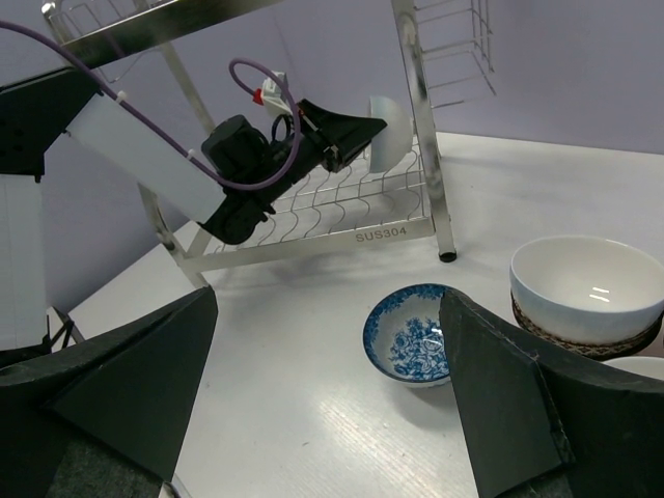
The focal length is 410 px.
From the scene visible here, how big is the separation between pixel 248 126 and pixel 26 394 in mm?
484

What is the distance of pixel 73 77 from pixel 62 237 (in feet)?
1.546

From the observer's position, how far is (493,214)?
0.582 metres

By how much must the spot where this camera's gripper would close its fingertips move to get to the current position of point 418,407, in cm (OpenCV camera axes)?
(8.3, 14.0, 25.3)

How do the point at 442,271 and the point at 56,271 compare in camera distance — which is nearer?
the point at 442,271

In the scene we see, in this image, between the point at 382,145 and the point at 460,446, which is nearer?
the point at 460,446

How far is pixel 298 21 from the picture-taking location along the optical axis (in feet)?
2.922

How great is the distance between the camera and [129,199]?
803 millimetres

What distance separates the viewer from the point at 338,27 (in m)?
0.826

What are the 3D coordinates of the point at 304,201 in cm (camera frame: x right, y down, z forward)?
(-6.7, -8.5, 76.5)

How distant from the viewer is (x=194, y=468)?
0.426 metres

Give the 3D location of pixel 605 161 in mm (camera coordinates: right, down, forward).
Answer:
(389, -126, 592)

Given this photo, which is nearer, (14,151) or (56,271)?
(14,151)

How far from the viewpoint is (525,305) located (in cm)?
34.1

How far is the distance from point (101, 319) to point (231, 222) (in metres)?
0.349

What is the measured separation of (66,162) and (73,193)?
5.6 centimetres

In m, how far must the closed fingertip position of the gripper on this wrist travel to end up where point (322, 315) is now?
0.393

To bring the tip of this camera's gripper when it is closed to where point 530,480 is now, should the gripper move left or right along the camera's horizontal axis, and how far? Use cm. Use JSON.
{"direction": "right", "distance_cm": 4.2}

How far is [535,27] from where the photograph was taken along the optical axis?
0.581m

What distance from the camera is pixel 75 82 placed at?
0.373 m

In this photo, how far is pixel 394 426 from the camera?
39.6 centimetres

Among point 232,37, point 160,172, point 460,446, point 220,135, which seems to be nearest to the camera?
point 460,446

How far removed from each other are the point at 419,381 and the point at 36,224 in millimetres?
411

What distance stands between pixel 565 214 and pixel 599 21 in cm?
25.5

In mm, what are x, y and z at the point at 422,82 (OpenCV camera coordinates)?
(88, -176, 432)

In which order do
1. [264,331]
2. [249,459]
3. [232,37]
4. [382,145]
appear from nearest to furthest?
[249,459]
[264,331]
[382,145]
[232,37]

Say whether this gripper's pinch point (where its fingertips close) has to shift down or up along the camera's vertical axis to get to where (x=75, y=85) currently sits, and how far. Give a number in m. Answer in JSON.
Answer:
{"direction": "up", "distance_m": 0.168}
